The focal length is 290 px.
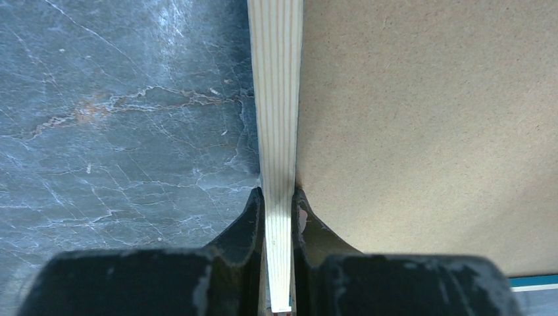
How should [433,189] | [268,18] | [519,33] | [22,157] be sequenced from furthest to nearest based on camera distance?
[433,189] > [22,157] > [519,33] > [268,18]

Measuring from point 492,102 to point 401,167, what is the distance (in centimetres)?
5.0

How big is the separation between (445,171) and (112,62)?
0.165 meters

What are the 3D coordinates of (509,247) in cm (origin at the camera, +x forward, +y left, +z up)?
(22.5, -18.1, -7.0)

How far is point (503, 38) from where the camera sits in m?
0.105

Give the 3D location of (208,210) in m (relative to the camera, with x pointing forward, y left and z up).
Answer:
(0.171, 0.045, -0.031)

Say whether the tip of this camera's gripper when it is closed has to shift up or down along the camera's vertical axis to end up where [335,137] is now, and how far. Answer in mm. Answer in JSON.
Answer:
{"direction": "up", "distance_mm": 29}

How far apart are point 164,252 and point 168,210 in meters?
0.146

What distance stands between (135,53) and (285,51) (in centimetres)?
5.4

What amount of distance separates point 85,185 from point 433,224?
8.42 inches

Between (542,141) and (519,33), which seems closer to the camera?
(519,33)

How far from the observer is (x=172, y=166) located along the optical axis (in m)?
0.141

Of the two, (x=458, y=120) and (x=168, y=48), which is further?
(x=458, y=120)

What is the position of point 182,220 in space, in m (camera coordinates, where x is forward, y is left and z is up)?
(0.176, 0.063, -0.038)

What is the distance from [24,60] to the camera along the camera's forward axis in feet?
0.322

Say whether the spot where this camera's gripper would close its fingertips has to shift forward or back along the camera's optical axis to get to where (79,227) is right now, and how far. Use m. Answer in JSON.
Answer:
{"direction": "forward", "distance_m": 0.024}

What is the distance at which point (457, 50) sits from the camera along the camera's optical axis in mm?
107

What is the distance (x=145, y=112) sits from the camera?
0.117 m

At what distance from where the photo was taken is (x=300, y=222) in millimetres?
96

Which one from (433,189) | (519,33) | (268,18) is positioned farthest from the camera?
(433,189)

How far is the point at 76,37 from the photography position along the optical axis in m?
0.094

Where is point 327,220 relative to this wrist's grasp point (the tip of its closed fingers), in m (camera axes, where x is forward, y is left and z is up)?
(0.032, -0.030, -0.021)

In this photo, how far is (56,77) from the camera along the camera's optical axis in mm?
103

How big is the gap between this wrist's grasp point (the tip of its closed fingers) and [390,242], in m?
0.108

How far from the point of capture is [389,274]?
3.2 centimetres

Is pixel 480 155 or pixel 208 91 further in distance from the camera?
pixel 480 155

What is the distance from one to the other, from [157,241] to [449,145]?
187 mm
